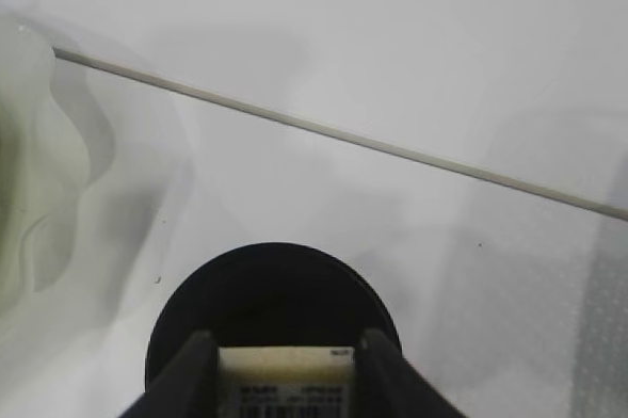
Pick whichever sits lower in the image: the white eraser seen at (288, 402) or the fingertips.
the white eraser seen at (288, 402)

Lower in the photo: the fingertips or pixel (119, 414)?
pixel (119, 414)

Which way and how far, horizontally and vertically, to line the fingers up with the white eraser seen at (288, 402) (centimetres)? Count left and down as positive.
(-0.1, +0.4)

